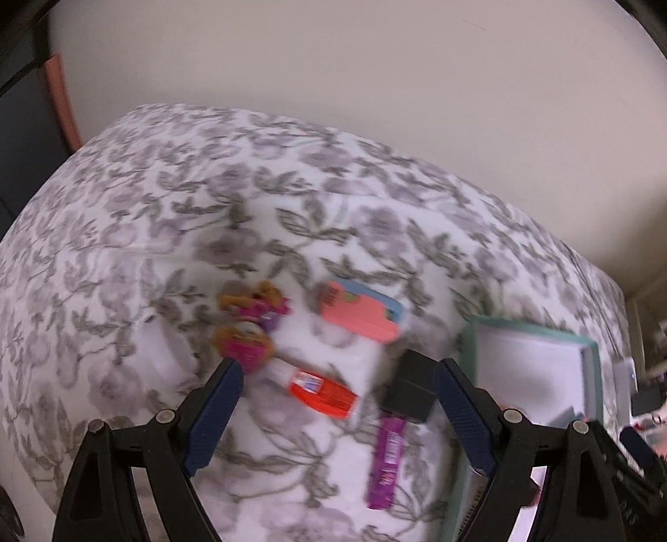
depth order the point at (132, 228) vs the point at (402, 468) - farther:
point at (132, 228)
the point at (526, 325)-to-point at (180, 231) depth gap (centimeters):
5.0
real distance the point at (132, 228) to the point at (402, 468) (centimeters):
39.4
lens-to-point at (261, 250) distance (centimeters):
27.0
